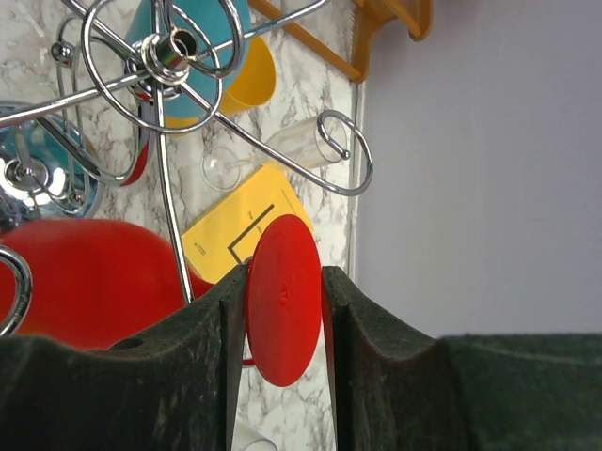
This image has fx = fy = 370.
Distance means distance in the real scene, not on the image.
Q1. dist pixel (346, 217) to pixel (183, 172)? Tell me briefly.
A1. The distance separating pixel (346, 217) and pixel (183, 172) is roughly 352 millimeters.

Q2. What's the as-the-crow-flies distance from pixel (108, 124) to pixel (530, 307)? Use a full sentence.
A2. The segment joining pixel (108, 124) and pixel (530, 307) has a length of 623 millimeters.

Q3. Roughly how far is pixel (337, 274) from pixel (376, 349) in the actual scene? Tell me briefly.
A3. The estimated distance from pixel (376, 349) to pixel (337, 274) is 63 millimeters.

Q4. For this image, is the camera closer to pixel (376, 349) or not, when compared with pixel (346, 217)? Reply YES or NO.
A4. YES

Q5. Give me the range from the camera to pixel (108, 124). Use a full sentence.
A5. From the viewpoint of this photo, pixel (108, 124) is 432 millimeters away.

